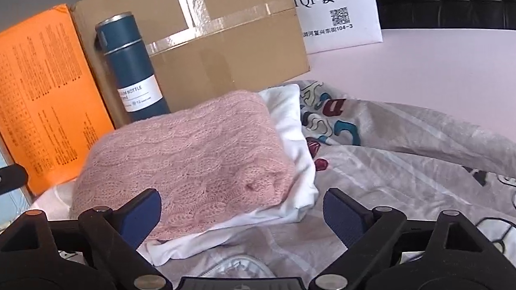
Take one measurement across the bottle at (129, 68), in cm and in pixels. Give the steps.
Actual size ≈ 5.8 cm
Edges: (113, 75), (150, 61)
Apparent size = sqrt((150 - 113)^2 + (75 - 61)^2) = 40 px
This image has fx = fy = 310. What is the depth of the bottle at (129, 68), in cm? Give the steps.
Distance from the camera = focal length * actual size / apparent size = 310 * 5.8 / 40 = 45.0 cm
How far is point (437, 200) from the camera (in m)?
0.18
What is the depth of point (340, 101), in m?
0.32
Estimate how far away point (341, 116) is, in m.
0.30
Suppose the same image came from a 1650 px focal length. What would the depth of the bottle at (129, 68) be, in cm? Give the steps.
Distance from the camera = focal length * actual size / apparent size = 1650 * 5.8 / 40 = 239.2 cm
